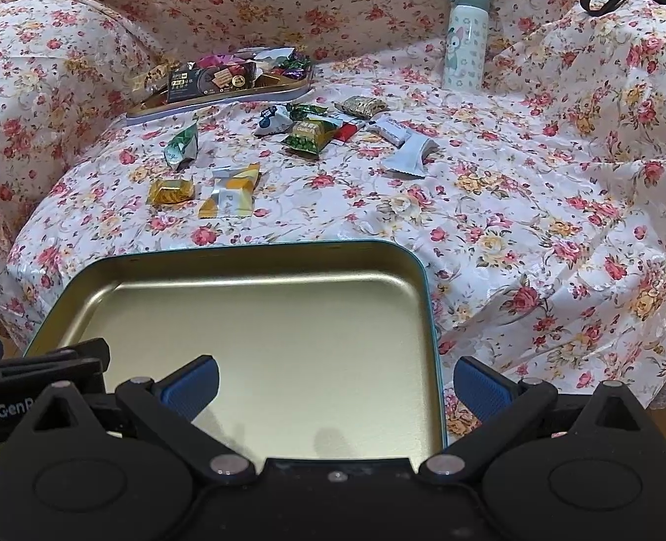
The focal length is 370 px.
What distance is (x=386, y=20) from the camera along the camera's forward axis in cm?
53.3

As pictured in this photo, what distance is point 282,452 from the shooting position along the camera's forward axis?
19.7 centimetres

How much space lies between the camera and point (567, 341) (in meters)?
0.274

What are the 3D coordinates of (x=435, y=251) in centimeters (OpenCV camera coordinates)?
(8.0, -1.5, 28.1)

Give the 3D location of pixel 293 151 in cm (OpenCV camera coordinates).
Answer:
(-4.4, -13.4, 40.2)

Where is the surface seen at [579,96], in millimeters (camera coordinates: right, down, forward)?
(316, -224, 357)

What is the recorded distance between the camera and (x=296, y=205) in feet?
1.097

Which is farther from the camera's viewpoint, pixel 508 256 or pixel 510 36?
pixel 510 36

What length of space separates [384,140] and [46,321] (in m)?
0.400

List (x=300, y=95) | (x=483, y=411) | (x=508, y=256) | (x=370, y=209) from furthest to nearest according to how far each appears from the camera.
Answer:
(x=300, y=95)
(x=370, y=209)
(x=508, y=256)
(x=483, y=411)

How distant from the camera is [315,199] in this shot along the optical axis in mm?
338

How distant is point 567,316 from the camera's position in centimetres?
26.2

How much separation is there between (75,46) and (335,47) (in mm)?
468

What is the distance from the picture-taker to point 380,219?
1.007ft

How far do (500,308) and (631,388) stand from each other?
0.147 m

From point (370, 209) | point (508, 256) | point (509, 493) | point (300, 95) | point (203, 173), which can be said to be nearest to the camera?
point (509, 493)

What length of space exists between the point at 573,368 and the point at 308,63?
567 mm

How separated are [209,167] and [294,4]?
36.1cm

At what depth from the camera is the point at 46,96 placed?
0.375 m

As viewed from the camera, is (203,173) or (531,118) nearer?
(203,173)

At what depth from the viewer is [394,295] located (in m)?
0.266

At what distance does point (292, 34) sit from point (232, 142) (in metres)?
0.307
